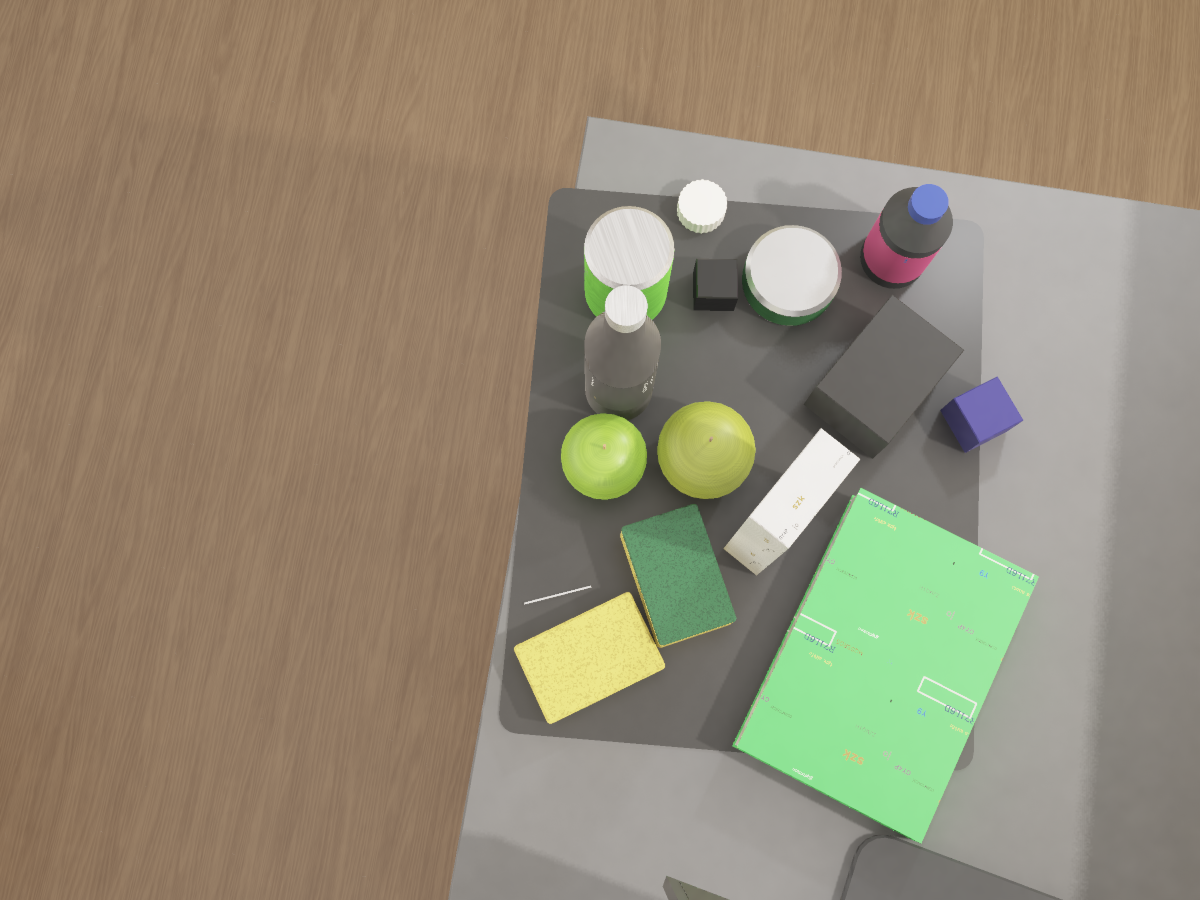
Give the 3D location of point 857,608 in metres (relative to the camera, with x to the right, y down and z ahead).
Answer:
(0.214, 0.132, 1.042)

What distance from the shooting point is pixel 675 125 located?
2116 mm

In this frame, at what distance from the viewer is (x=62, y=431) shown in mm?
1998

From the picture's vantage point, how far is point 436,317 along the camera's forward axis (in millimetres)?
2042

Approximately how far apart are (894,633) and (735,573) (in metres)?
0.14

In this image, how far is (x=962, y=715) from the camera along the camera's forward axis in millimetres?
1025

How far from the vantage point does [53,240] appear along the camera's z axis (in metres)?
2.06

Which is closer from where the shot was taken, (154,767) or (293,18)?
(154,767)

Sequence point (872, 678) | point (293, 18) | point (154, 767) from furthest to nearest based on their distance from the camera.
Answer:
point (293, 18)
point (154, 767)
point (872, 678)

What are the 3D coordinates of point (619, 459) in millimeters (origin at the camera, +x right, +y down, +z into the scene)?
(16, 8, 1035)

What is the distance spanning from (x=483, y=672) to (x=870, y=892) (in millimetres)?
988

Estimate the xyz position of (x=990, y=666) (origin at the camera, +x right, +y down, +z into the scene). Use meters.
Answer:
(0.322, 0.178, 1.033)

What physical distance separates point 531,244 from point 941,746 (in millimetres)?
1261

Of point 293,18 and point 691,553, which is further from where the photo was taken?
point 293,18

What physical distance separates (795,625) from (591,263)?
34.2 cm

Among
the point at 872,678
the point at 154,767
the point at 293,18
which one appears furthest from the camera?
the point at 293,18

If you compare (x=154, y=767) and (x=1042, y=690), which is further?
(x=154, y=767)

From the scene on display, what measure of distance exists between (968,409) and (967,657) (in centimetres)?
20.9

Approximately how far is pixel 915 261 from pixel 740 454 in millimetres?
227

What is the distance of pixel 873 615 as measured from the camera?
1.04 meters

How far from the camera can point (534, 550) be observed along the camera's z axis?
108.5 cm

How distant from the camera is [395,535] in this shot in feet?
6.46

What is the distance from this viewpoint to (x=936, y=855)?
3.369 ft
